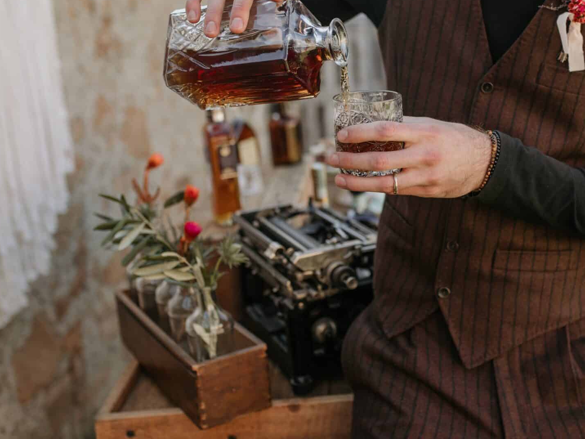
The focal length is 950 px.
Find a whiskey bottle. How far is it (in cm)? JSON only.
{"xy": [222, 166], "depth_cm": 163.6}
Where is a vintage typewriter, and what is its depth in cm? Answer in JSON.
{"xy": [306, 284], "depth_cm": 131.5}
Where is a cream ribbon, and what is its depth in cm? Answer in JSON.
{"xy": [572, 41], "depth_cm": 111.5}
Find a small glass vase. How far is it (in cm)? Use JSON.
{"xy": [209, 328], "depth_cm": 126.3}
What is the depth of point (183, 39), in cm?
108.7
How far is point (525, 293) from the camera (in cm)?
117.6
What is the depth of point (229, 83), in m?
1.085
